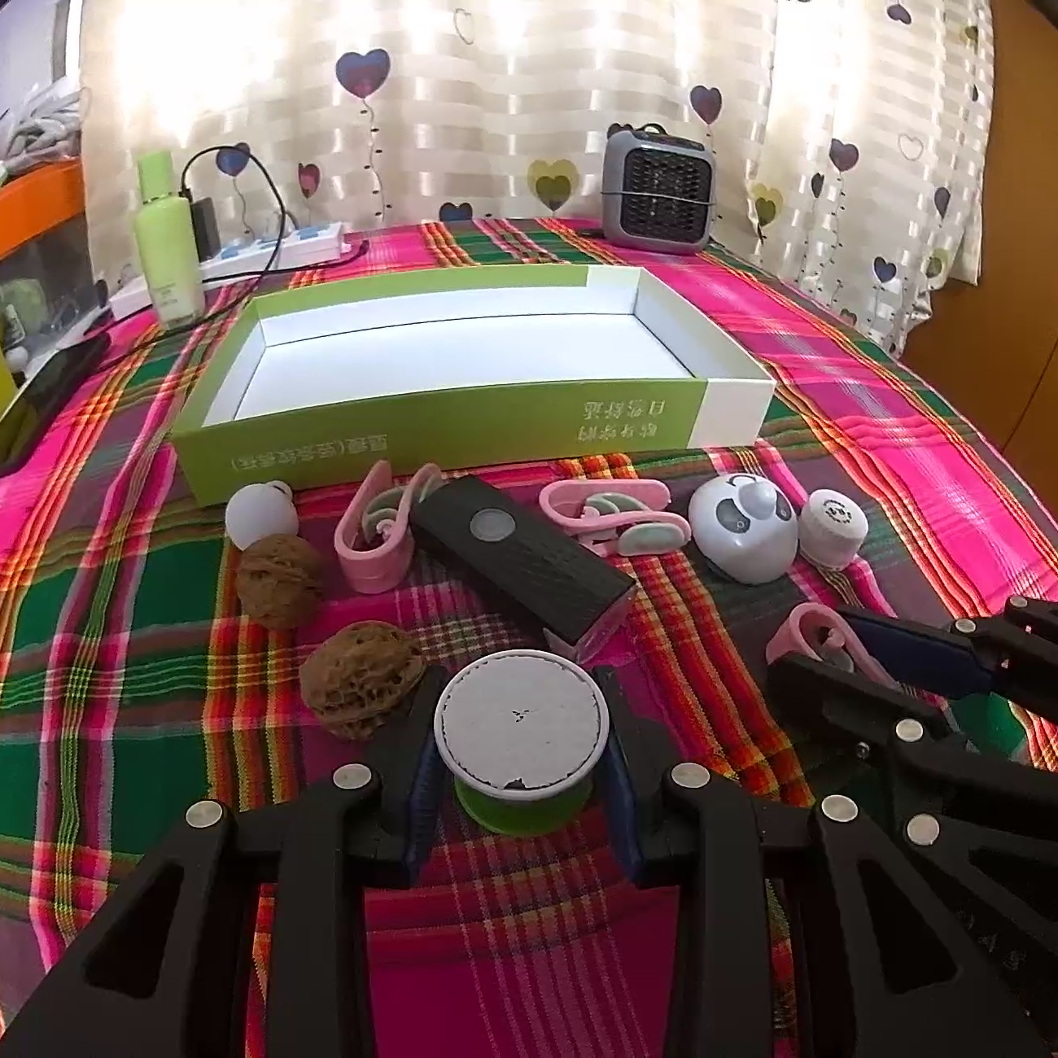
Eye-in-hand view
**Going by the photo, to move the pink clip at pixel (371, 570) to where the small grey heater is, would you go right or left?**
right

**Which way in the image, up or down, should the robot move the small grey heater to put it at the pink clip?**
down

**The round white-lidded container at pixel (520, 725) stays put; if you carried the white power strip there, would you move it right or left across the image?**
right

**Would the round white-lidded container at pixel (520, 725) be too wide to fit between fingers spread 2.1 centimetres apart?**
yes

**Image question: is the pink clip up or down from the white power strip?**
down

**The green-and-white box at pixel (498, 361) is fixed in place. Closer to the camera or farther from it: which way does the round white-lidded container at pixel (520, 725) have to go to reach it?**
farther

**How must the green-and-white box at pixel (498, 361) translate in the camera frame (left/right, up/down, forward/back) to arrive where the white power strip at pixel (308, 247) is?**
left: 18.5 centimetres, then up: 18.6 centimetres, then forward: 13.0 centimetres

